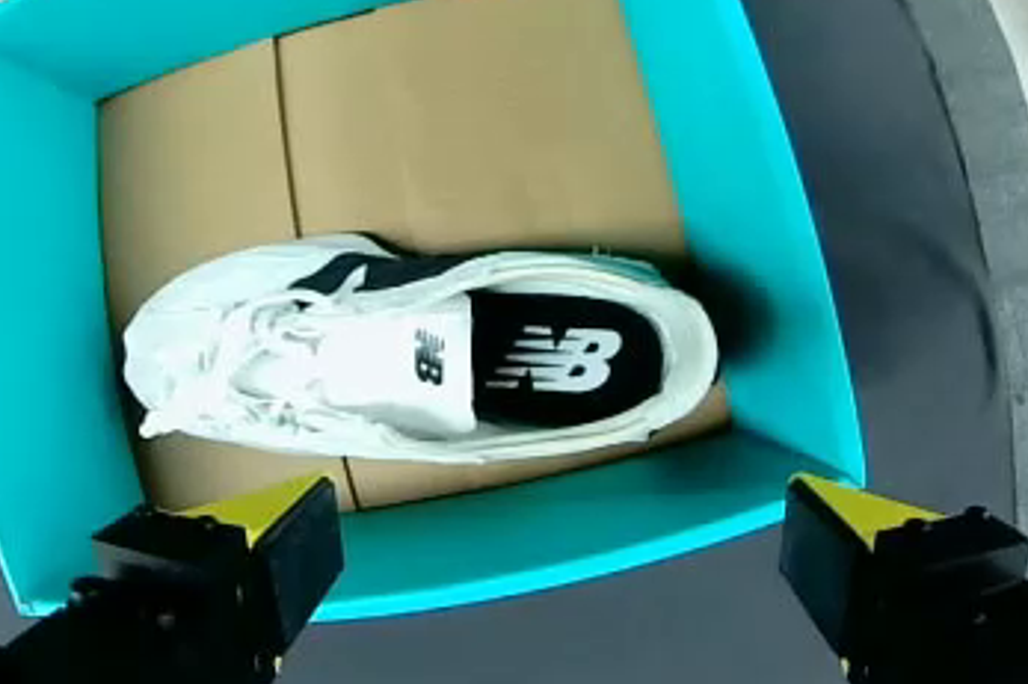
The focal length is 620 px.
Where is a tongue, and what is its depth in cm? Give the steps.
Position in the image: (395, 371)
Edge pixels: (392, 315), (398, 427)
Size in the image = √((398 - 392)² + (427 - 315)²) = 112 px
True size ≈ 4.4 cm
Depth = focal length · true size / size in the image = 620 · 4.4 / 112 = 24.4 cm
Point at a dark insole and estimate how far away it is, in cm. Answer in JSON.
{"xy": [561, 359], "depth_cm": 27.9}
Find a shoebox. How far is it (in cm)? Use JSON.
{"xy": [463, 34], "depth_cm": 34.3}
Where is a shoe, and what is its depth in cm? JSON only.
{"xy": [336, 344], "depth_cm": 23.2}
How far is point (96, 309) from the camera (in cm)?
30.1
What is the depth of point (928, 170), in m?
0.356
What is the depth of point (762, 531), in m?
0.325
